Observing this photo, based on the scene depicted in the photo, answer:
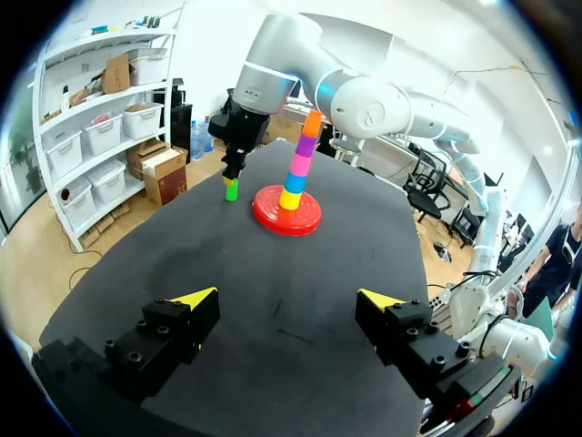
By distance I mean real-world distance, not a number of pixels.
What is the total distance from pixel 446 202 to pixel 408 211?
243.7cm

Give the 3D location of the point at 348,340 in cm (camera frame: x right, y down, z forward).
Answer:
(8.9, 19.7, 26.8)

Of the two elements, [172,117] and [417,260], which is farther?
[172,117]

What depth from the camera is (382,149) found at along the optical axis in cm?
237.2

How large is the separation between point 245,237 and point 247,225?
0.118 feet

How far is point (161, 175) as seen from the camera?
45.42 inches

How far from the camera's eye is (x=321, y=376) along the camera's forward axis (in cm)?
21.3

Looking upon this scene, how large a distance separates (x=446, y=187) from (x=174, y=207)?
3.157 metres

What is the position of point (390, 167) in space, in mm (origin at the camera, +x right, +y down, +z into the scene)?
(1375, -781, 2457)

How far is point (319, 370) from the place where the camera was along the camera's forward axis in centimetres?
22.0

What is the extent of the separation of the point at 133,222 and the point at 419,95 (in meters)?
1.731

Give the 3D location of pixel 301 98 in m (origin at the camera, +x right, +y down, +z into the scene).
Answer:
(0.086, -1.784, 2.369)

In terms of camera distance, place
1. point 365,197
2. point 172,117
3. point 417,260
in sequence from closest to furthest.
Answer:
1. point 417,260
2. point 365,197
3. point 172,117

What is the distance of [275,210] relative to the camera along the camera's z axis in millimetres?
437

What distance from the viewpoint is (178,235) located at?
0.336 m

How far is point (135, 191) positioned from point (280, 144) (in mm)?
1332

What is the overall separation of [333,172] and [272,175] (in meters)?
0.275

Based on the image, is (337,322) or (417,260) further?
(417,260)

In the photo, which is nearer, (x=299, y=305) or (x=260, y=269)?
(x=299, y=305)

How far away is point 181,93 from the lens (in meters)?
1.396

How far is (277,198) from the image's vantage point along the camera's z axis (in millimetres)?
471

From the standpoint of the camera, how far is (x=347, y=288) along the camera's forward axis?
351mm

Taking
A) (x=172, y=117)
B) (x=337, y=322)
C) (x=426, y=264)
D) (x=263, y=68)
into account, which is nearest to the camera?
(x=263, y=68)
